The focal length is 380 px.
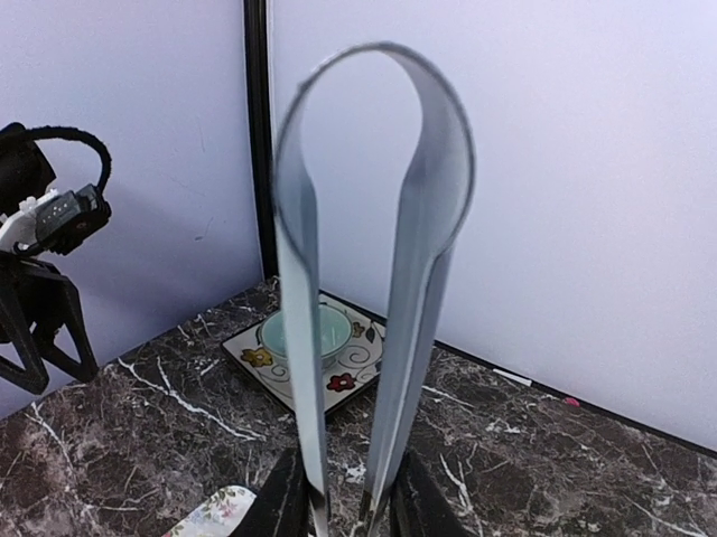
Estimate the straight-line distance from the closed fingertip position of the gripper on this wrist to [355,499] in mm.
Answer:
305

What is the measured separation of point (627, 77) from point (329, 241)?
0.522m

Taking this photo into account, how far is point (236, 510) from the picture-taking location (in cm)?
31.8

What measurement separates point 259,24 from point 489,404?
0.705m

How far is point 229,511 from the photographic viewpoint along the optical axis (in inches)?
12.47

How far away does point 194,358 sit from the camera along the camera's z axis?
20.94 inches

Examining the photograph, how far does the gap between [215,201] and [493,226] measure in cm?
47.1

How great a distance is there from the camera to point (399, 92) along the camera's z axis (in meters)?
0.483

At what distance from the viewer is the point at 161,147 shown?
21.50 inches

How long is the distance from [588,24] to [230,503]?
0.626 metres

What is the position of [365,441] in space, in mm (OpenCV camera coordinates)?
(20, 196, 409)

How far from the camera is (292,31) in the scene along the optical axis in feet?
1.813

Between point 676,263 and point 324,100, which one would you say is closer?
point 676,263

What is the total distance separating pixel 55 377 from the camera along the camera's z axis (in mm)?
467

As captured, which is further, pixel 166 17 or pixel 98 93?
pixel 166 17

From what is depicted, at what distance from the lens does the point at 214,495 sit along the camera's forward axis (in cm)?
32.0

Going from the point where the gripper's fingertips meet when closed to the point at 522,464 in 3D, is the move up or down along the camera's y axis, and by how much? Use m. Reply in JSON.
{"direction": "down", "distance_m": 0.167}

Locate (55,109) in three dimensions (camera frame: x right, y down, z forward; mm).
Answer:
(-404, -222, 391)

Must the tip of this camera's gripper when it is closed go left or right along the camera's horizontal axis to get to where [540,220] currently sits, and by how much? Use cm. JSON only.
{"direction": "right", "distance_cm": 23.3}

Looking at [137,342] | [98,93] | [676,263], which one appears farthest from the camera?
[137,342]

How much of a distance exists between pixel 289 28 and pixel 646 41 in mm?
527

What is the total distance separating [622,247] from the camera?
0.365 metres

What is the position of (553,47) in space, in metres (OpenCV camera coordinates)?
(0.227, -0.245, 0.333)

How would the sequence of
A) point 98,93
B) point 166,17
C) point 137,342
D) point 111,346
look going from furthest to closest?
point 137,342, point 111,346, point 166,17, point 98,93

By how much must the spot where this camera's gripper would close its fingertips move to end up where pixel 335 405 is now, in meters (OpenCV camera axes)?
(-0.015, 0.109, 0.342)

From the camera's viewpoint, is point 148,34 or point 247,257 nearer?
point 148,34

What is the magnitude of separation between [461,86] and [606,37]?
0.191 metres
